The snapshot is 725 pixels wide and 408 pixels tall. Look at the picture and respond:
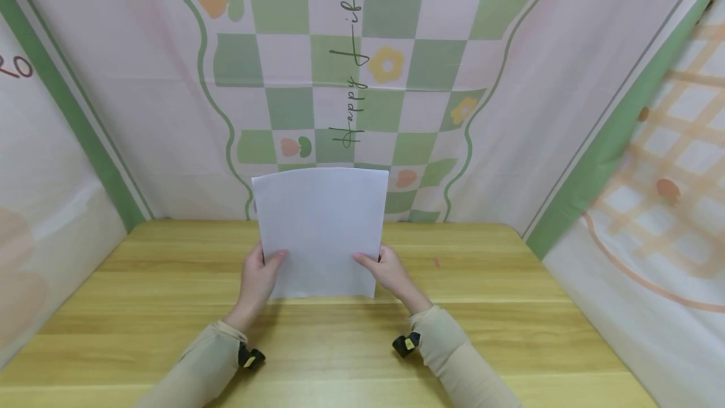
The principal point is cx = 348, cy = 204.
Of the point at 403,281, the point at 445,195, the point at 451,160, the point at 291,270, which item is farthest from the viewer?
the point at 445,195

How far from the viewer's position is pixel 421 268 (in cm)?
61.7

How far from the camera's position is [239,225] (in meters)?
0.708

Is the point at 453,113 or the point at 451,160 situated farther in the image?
the point at 451,160

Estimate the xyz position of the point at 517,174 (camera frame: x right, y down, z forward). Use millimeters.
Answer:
(392, -77, 629)

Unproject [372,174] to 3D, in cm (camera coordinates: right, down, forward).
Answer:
(3.6, -4.9, 40.4)

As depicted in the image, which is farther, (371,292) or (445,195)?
(445,195)

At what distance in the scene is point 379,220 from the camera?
17.70 inches

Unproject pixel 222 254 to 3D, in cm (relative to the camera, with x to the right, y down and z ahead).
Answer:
(-28.5, 12.7, 60.8)

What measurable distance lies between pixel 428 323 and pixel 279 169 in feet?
1.443

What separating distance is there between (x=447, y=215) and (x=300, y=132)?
464mm

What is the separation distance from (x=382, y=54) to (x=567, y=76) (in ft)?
1.112

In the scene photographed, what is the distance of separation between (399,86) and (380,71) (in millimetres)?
45

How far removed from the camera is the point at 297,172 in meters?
0.376

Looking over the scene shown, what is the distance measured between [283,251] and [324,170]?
0.610 feet

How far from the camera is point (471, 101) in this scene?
20.48 inches

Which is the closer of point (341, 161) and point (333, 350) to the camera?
point (333, 350)

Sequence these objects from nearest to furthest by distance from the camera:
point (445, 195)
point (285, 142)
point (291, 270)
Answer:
point (291, 270) → point (285, 142) → point (445, 195)

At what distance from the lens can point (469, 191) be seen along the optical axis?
27.03 inches

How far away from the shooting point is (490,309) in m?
0.537

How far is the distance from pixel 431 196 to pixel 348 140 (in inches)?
10.98

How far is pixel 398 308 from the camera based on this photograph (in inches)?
20.85

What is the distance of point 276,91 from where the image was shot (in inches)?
19.30
